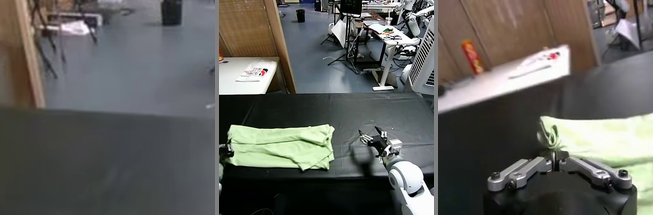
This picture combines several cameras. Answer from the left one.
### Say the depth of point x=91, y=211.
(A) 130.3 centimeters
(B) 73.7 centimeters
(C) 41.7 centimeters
C

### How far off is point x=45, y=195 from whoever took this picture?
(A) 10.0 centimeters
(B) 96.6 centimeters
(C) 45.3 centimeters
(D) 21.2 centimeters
C

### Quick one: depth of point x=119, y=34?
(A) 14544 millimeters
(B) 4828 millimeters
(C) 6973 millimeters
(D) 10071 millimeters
B

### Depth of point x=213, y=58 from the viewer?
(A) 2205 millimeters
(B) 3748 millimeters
B

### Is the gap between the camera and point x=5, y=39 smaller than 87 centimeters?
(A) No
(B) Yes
A

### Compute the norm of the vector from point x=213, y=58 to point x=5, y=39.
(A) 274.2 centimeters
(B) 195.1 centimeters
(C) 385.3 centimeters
A

